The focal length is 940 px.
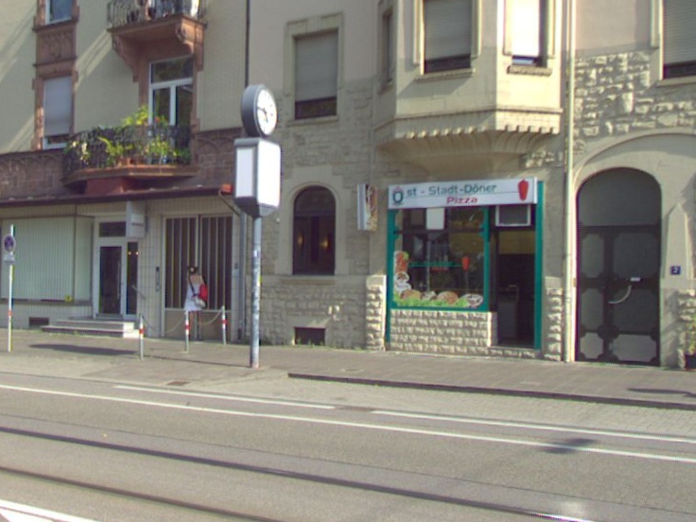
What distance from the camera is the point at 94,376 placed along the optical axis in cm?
1673

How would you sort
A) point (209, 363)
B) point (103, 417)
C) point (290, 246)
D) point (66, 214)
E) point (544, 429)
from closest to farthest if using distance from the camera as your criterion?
1. point (103, 417)
2. point (544, 429)
3. point (209, 363)
4. point (290, 246)
5. point (66, 214)

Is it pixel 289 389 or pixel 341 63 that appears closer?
pixel 289 389

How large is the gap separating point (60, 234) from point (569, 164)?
1347 cm

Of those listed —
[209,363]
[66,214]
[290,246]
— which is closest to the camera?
[209,363]

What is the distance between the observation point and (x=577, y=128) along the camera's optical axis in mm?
19338

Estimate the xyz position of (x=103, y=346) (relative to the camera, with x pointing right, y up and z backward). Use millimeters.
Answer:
(-5775, -1981, -21836)

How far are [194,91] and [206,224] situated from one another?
3259mm

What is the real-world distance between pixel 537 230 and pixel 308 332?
534cm

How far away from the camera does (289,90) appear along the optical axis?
22.2 meters

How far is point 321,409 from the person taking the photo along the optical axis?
1358 centimetres

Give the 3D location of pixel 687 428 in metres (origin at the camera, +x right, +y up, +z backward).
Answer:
(4.08, -2.02, -12.87)

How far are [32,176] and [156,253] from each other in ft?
16.4

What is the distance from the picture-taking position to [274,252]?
2218cm

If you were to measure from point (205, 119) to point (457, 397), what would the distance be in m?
10.9

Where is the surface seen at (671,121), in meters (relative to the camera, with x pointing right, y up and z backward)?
(5.63, 2.43, -18.62)

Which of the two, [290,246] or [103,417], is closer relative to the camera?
[103,417]

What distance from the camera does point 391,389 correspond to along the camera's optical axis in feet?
52.5

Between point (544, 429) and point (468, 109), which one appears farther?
point (468, 109)

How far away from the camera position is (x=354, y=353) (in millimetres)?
20824

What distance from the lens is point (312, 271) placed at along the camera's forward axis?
24.9 meters

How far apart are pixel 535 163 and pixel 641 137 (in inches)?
74.0

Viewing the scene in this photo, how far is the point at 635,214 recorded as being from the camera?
19.1m
